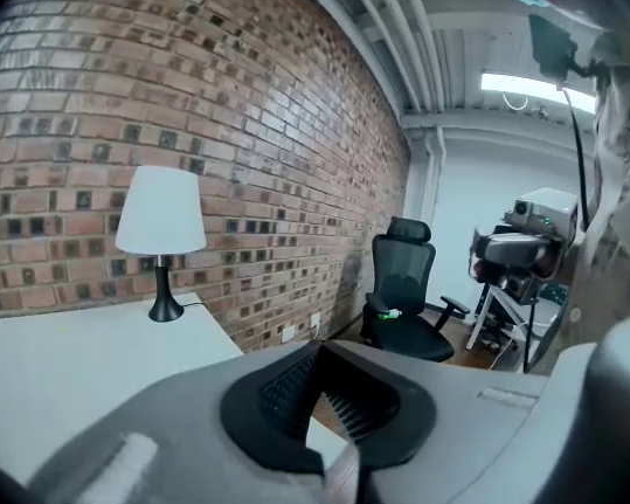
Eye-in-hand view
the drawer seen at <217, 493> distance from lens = Not visible.
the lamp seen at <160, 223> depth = 27.7 centimeters.
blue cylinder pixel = No blue cylinder visible.
